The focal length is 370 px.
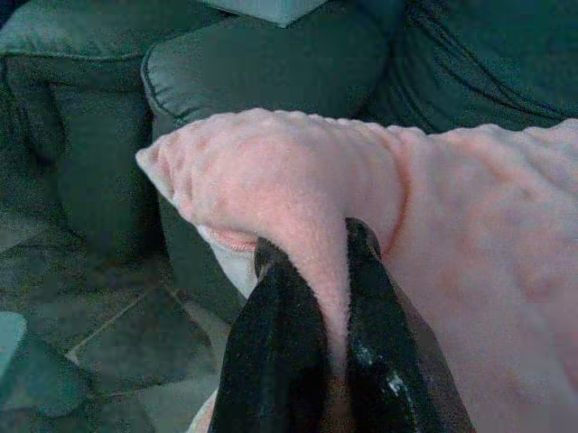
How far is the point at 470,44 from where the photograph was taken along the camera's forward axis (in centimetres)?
70.5

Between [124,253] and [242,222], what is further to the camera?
[124,253]

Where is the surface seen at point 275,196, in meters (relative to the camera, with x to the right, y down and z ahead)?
(-0.004, -0.004, 0.077)

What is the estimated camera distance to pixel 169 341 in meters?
0.78

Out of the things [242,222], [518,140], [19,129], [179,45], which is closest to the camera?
[242,222]

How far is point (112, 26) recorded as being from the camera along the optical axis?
46.7cm

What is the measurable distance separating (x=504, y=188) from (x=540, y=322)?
5.3 centimetres

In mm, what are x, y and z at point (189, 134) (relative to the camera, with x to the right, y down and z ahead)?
(-41, -31, 142)

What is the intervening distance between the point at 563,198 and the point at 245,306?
12.3 cm

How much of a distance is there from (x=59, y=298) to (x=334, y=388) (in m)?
0.92

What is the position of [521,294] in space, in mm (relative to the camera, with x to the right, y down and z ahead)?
(64, 23, 104)

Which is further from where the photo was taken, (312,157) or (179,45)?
(179,45)

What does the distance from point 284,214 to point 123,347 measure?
32.24 inches

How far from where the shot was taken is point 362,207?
102mm

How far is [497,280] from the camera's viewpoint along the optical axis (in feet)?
0.35

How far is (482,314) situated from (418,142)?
6.8 centimetres

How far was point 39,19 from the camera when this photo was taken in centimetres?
47.2

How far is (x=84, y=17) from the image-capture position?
0.47 m

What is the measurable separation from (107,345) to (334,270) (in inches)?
32.90

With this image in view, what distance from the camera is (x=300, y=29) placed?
58.3cm

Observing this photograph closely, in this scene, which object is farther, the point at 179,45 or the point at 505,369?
the point at 179,45

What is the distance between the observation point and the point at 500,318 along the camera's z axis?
0.319 ft

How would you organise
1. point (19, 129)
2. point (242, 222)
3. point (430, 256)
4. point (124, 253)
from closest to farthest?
point (242, 222)
point (430, 256)
point (19, 129)
point (124, 253)
